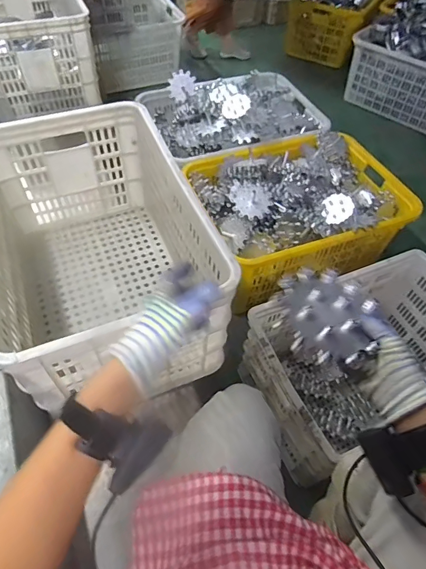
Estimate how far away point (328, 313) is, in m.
0.508
